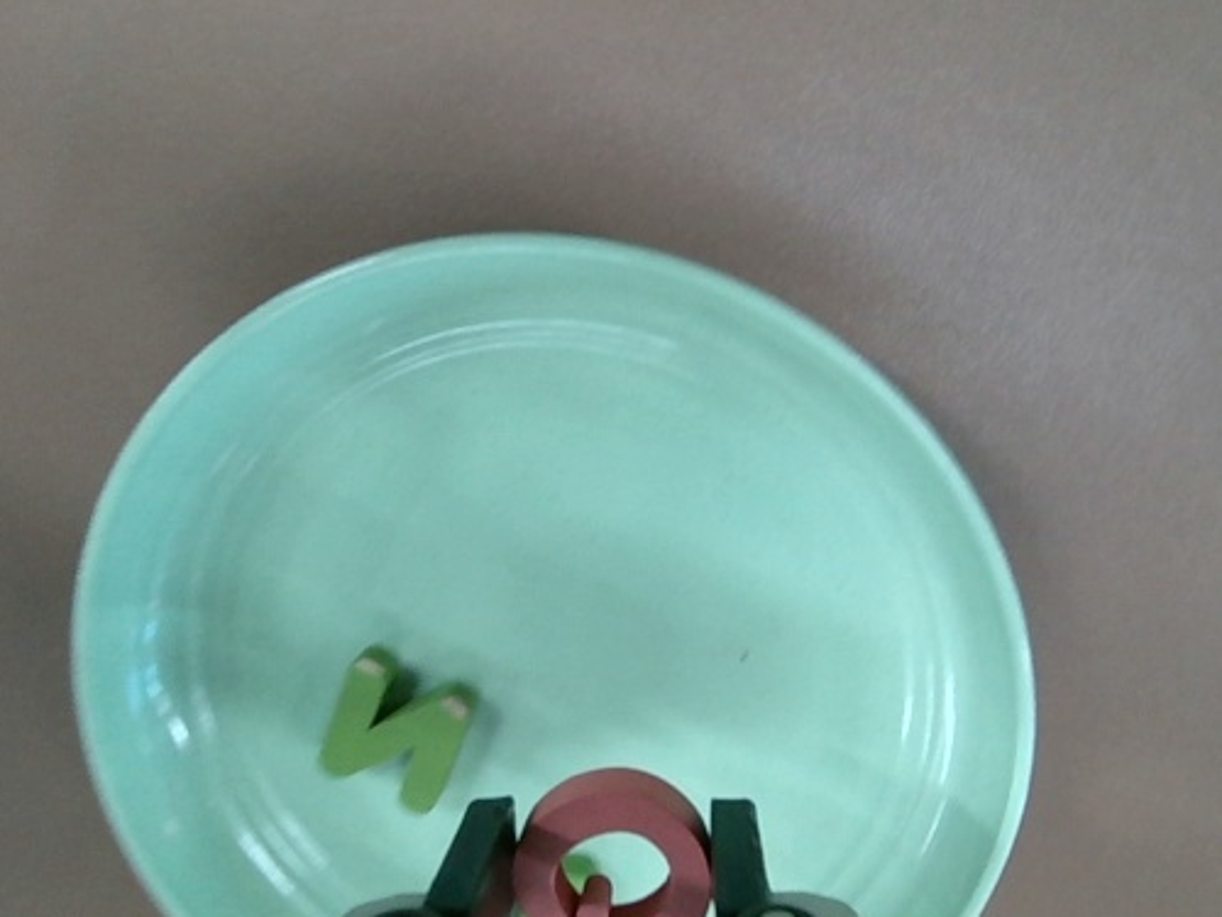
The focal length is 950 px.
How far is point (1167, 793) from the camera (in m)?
0.209
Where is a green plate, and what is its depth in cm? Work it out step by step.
Location: (573, 470)
Edge pixels: (77, 606), (1011, 583)
Size in the image = √((1011 - 77)² + (606 - 583)²) = 934 px
Real size ≈ 18.8 cm
Depth = focal length · real size / size in the image = 950 · 18.8 / 934 = 19.1 cm
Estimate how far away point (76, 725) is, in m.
0.231
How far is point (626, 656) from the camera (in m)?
0.209
